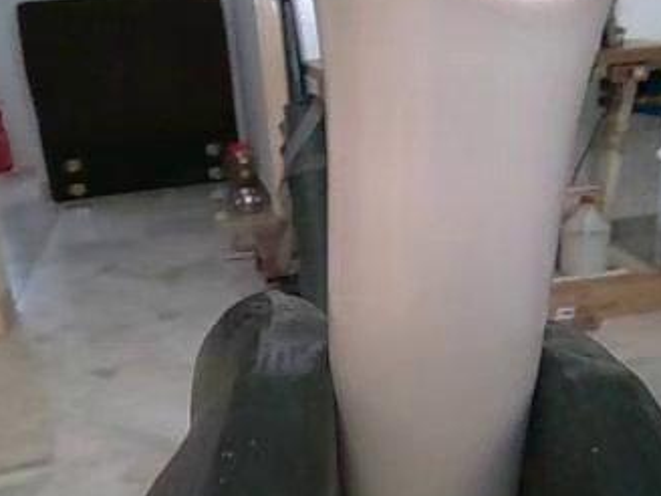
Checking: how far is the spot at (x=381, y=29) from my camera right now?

6.2 centimeters or so.

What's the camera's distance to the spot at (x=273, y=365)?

Maybe 7.7 centimeters.

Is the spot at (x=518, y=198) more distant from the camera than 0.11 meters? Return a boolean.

False

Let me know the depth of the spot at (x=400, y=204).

The spot at (x=400, y=204) sits about 6.7 centimeters away.

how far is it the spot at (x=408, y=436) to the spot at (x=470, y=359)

Roughly 1.0 centimeters.

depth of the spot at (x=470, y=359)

The depth is 7.1 centimeters.

